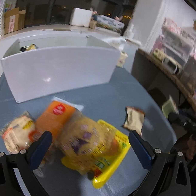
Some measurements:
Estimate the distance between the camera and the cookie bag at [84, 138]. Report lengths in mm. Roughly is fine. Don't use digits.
one hundred twenty-nine millimetres
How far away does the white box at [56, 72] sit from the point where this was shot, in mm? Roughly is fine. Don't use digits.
one hundred seventy-six millimetres
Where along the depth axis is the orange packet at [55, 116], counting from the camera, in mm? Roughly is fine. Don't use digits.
one hundred fifty-six millimetres
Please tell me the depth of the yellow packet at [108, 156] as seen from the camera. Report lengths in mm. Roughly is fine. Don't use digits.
one hundred twenty-nine millimetres
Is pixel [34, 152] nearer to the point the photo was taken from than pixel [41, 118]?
yep
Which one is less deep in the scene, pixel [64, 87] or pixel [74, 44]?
pixel [64, 87]
